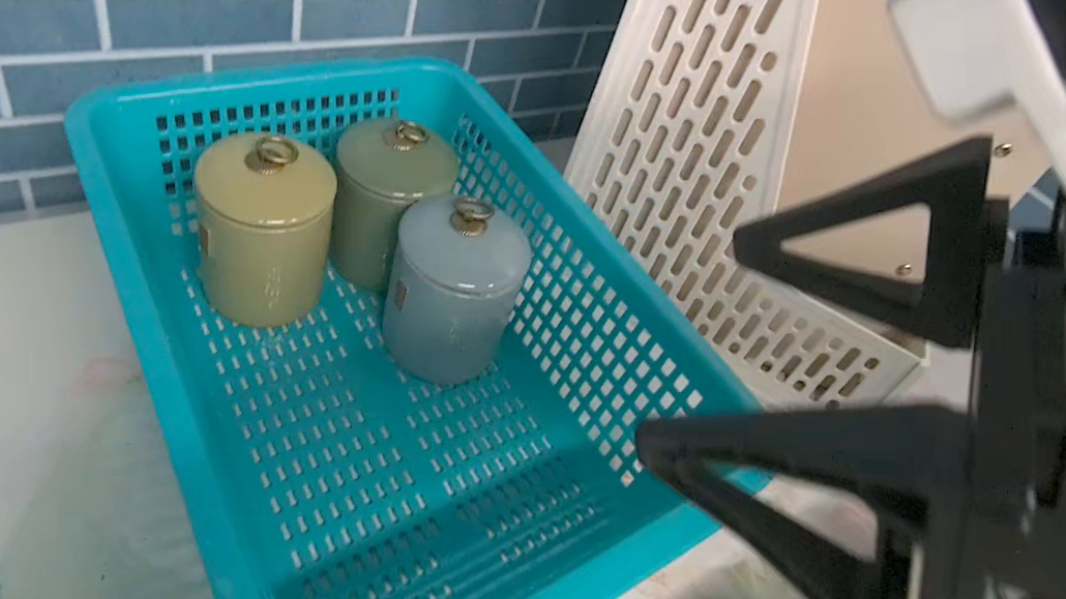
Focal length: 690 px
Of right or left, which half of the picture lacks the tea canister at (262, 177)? right
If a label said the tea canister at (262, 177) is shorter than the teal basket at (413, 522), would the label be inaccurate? no
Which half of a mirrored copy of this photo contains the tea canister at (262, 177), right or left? right
